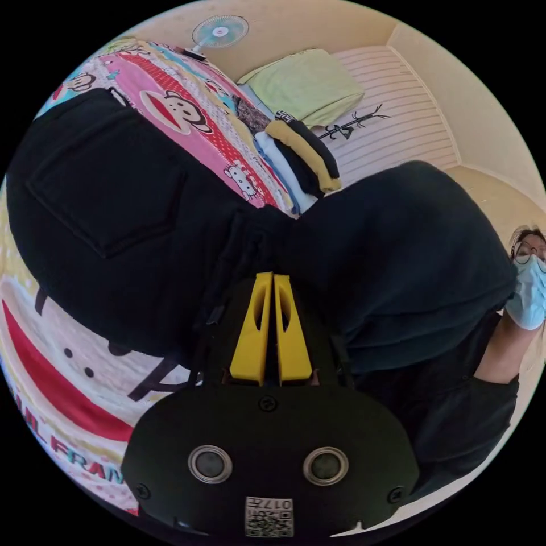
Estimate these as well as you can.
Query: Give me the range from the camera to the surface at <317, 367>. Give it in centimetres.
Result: 6.2 centimetres
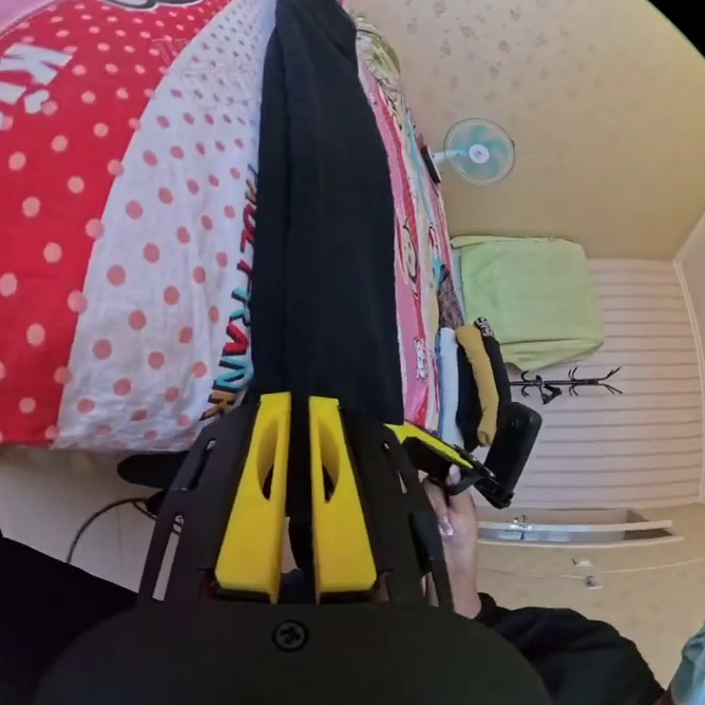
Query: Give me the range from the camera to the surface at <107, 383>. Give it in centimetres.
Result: 9.7 centimetres
